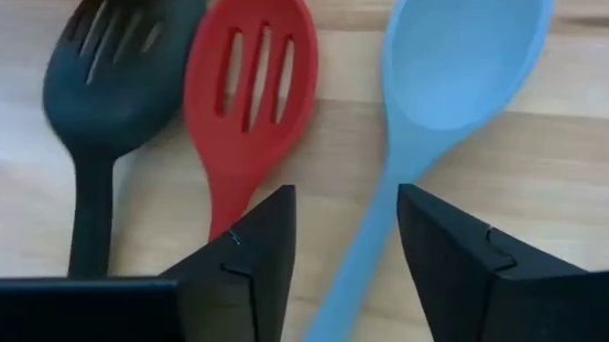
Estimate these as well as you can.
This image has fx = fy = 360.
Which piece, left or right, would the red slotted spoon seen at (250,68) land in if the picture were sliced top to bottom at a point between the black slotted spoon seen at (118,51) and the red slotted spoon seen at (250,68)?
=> right
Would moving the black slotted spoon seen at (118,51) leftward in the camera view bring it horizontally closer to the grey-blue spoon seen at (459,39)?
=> no
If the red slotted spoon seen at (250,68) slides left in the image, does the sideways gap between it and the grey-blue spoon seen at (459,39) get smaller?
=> no
